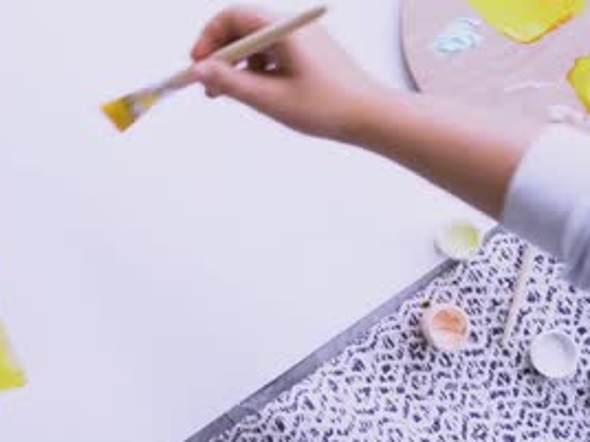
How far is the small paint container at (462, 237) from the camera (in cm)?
91.1
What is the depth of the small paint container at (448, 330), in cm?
91.5
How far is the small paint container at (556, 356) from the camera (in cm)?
91.8
